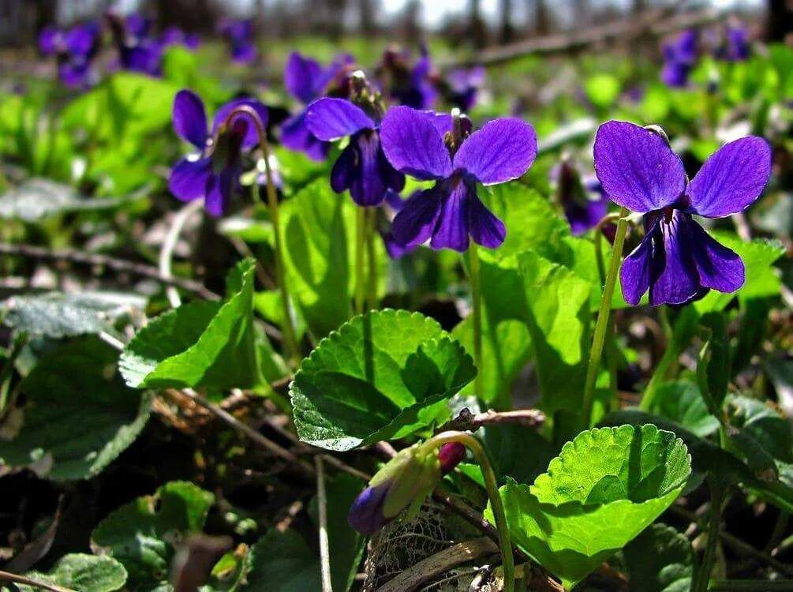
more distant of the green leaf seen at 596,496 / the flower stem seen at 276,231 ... the flower stem
